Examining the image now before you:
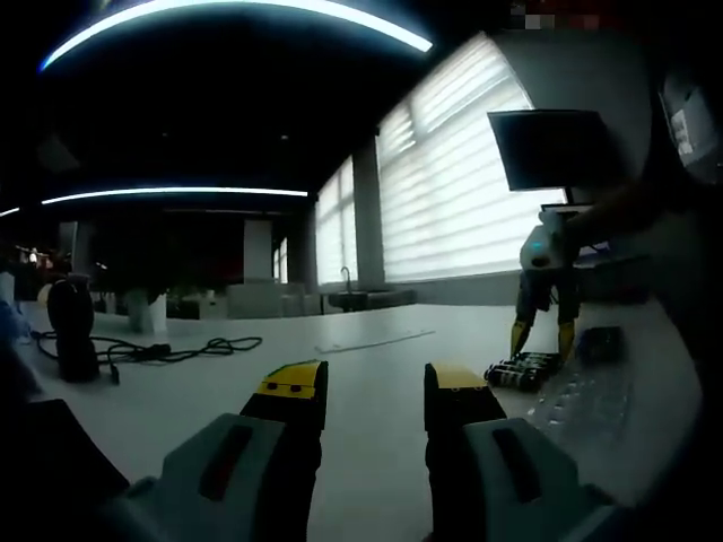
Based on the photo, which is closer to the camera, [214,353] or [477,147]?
[214,353]

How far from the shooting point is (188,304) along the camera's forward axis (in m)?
3.037

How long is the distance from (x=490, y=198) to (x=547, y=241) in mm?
1280

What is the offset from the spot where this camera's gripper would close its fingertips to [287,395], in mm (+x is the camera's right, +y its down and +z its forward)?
(-27, -1, -49)

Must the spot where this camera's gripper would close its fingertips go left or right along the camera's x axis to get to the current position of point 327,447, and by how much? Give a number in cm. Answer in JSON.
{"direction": "left", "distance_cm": 3.0}

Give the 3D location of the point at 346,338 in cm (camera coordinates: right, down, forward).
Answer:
(-5.4, 19.2, 57.6)

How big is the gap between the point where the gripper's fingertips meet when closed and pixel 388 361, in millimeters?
283

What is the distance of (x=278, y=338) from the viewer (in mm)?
584

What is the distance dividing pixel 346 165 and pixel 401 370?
356.7cm

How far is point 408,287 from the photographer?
206.9cm

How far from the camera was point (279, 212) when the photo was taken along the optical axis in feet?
17.583

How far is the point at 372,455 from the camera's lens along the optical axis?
13.7cm

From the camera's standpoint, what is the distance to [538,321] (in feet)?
1.603

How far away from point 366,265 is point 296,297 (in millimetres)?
1514

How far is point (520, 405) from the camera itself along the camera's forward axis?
165 mm

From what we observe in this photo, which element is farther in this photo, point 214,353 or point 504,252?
point 504,252

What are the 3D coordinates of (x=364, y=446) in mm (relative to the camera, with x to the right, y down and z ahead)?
(-3, 149, 150)

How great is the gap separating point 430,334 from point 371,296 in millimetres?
1265

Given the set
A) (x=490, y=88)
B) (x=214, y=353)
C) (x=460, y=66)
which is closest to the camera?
(x=214, y=353)

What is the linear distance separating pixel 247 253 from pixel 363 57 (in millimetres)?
4722

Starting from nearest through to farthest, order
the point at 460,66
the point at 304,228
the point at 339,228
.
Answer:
the point at 460,66 → the point at 339,228 → the point at 304,228

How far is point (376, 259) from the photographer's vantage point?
2572 mm

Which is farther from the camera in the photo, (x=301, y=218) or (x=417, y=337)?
(x=301, y=218)

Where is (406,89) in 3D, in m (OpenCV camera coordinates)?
(0.414, -1.854, 2.076)

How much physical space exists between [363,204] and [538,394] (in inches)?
111.20

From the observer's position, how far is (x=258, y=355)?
0.419 m

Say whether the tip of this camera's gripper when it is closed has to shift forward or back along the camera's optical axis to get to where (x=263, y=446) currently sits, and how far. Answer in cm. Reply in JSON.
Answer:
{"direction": "back", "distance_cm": 8.0}
